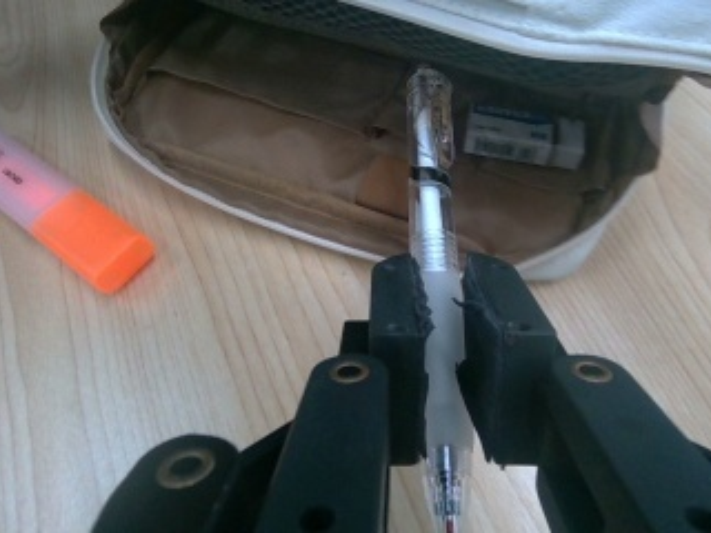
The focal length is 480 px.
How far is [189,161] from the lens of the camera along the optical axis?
0.202 meters

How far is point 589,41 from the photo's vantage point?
109mm

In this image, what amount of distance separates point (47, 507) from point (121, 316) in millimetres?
62

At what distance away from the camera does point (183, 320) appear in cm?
17.7

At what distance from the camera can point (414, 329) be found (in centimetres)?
7.5

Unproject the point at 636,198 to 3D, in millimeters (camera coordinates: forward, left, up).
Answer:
(175, -107, 26)

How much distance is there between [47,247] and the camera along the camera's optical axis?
189 millimetres

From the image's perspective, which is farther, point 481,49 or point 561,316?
point 561,316

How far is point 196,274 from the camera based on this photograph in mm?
186

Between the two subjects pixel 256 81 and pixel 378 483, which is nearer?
pixel 378 483

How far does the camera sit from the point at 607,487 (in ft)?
0.164

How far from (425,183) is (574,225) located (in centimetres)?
8.6

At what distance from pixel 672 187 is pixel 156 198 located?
205 millimetres

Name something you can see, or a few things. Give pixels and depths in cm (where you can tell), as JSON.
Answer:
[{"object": "orange highlighter", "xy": [38, 200], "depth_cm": 19.4}, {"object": "brown pockets", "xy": [292, 134], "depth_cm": 20.9}, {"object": "clear pen", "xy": [427, 167]}, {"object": "small white eraser", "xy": [521, 129], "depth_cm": 17.6}]

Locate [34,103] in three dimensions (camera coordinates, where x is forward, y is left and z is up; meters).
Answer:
(0.246, 0.154, 0.079)

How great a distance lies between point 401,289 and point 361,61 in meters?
0.167

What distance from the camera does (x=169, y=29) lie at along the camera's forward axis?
9.39 inches

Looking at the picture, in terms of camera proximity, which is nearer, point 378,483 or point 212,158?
point 378,483
